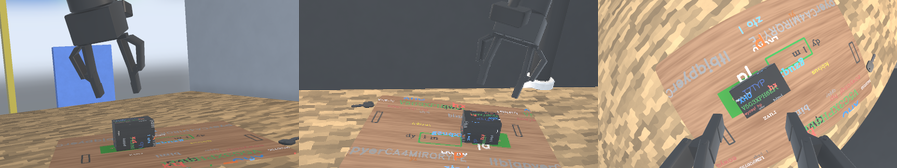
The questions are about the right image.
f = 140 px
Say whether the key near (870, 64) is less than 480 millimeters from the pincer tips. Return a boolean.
true
